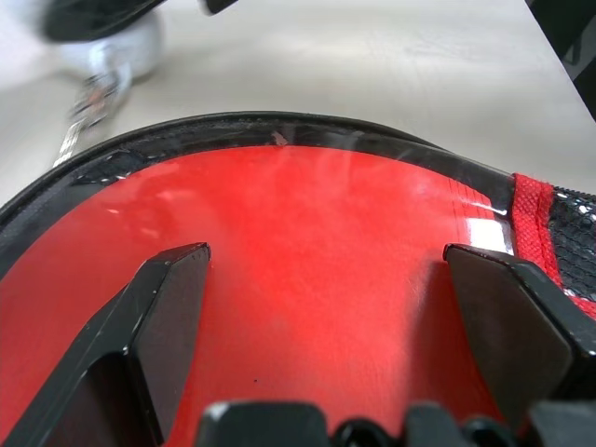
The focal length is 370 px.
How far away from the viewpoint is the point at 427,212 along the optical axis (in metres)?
0.12

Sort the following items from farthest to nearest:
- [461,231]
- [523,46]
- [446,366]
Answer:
[523,46]
[461,231]
[446,366]

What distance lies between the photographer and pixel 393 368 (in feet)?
0.30

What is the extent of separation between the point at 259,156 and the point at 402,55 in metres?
0.13

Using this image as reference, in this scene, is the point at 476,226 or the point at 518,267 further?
the point at 476,226

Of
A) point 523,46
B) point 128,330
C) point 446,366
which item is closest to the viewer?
point 128,330

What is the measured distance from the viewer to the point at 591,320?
2.45 inches

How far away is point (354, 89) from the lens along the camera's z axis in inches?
7.41

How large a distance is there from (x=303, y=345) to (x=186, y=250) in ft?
0.12

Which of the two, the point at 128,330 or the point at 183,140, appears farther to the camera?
the point at 183,140

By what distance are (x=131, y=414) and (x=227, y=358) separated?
0.03 meters

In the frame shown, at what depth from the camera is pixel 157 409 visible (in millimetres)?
65

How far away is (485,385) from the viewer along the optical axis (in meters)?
0.08

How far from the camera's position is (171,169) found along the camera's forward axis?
0.428ft

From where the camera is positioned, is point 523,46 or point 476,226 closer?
point 476,226

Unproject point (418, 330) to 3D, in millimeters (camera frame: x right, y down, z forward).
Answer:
(32, 28, 97)

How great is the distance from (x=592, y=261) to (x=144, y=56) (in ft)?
0.66

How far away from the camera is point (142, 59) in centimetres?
18.0

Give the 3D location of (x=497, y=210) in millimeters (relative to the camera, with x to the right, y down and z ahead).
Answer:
(67, -5, 122)

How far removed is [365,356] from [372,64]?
168 millimetres

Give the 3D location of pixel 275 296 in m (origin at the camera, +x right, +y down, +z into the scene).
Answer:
(-0.006, 0.020, 0.102)

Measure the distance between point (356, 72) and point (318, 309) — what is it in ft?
0.48

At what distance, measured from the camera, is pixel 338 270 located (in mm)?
107
